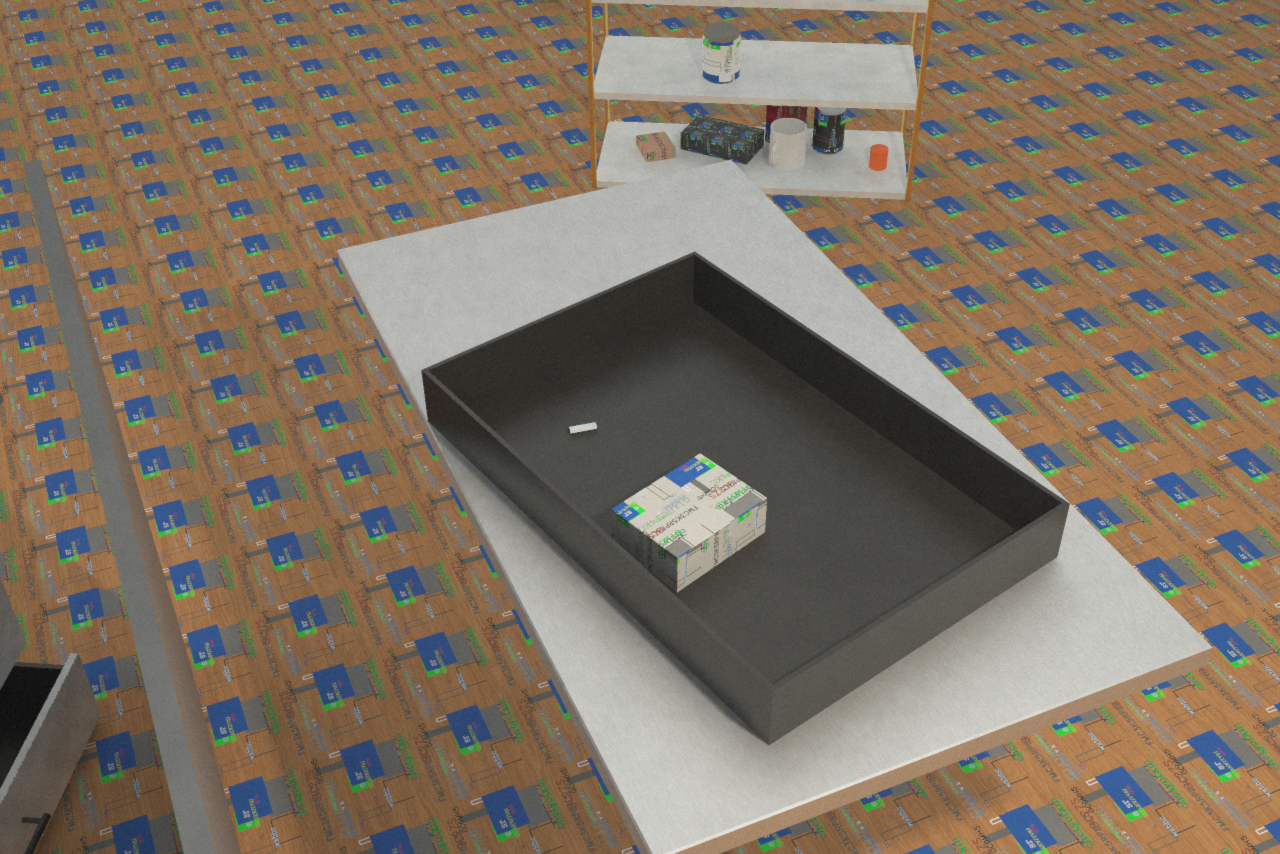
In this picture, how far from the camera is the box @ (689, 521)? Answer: Approximately 1.52 m
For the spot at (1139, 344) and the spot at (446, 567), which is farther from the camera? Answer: The spot at (1139, 344)
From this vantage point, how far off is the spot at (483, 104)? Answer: Approximately 3.79 m
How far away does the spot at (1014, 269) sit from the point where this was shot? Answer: Approximately 3.18 m
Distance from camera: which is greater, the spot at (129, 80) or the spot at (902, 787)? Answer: The spot at (129, 80)
